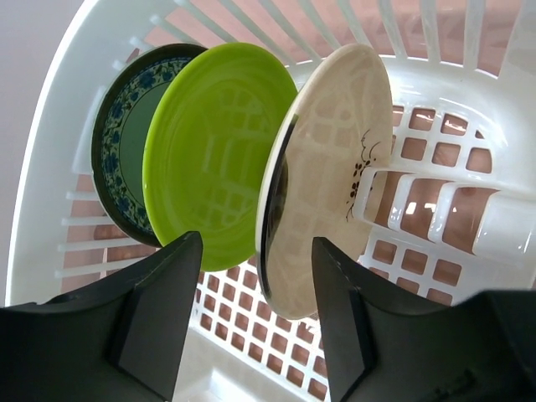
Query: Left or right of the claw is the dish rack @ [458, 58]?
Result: right
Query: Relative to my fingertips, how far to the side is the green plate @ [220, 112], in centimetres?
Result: 2.3 left
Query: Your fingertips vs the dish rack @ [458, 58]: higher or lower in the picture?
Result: lower
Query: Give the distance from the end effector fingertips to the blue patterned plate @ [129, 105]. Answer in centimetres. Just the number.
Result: 13.4
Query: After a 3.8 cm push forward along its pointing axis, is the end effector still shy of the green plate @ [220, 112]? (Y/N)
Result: Y
